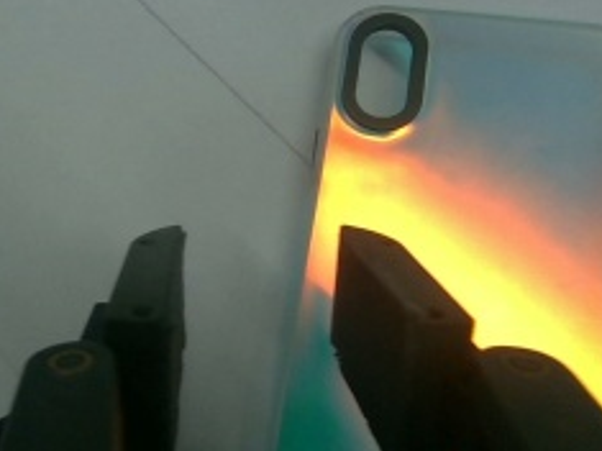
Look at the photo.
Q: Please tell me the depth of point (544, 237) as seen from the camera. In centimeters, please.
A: About 14.9 cm.
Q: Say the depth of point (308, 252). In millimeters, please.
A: About 144 mm.
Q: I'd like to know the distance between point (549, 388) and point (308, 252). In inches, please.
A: About 3.1 in.
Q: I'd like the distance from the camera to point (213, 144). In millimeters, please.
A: About 149 mm.
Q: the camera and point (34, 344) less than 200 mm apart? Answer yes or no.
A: Yes.
